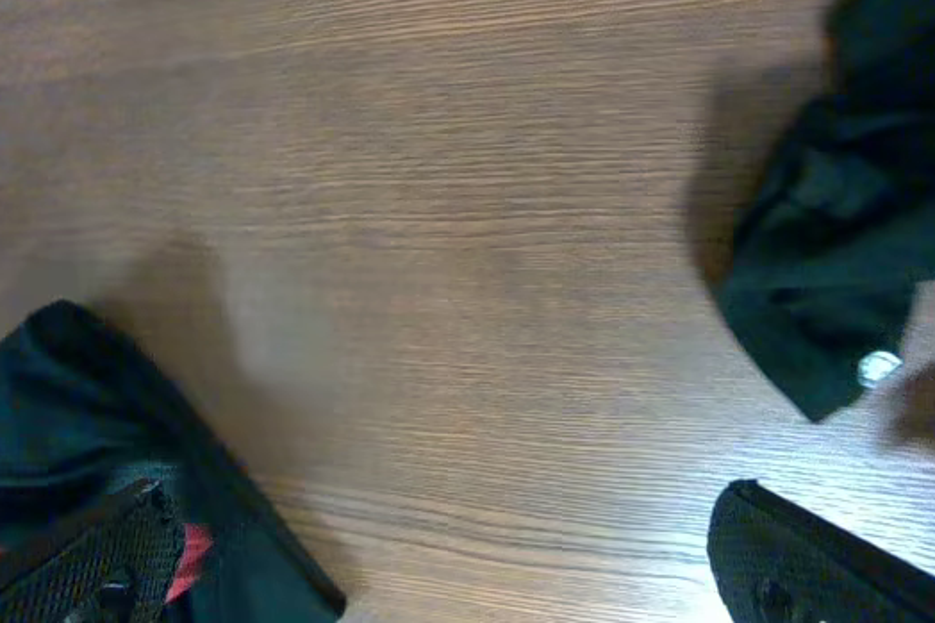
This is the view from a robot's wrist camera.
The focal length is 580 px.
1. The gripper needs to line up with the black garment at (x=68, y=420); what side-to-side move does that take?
8.0 inches left.
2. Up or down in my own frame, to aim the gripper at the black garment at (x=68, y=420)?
Down.
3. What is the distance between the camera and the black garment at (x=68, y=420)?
Around 12.2 inches.
